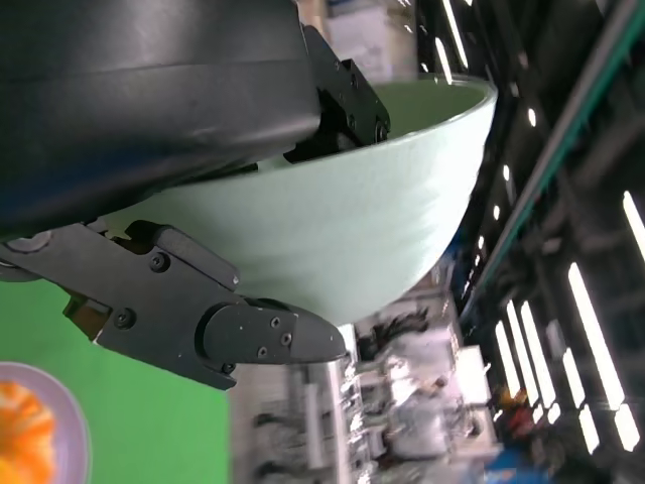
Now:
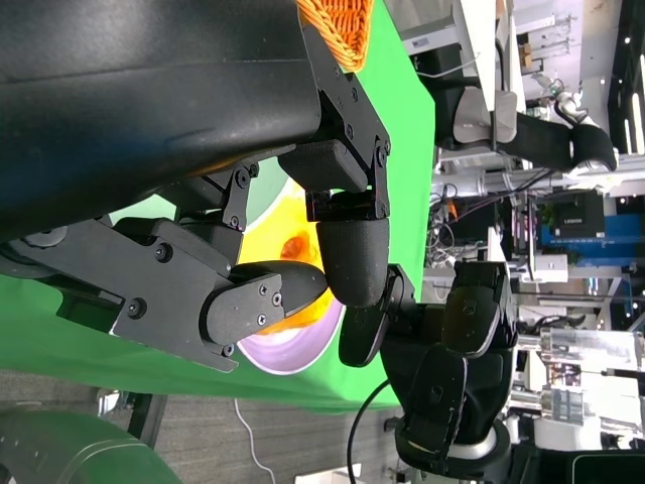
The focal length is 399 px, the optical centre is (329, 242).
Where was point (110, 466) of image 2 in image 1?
out of view
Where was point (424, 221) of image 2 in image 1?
hidden
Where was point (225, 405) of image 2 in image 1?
out of view
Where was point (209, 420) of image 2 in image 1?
out of view
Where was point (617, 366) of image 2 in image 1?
[438, 375]
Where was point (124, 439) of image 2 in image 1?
out of view
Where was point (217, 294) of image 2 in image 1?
on the gripper
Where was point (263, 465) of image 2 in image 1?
out of view
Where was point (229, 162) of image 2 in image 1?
on the gripper
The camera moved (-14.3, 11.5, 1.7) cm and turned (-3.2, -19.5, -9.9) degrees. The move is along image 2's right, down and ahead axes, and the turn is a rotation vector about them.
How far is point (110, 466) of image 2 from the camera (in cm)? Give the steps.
Match in image 1: out of view, so can't triangulate
Estimated depth ≈ 35.6 cm
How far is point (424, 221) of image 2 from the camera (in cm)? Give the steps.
Match in image 1: hidden, so can't triangulate
Estimated depth ≈ 76.2 cm
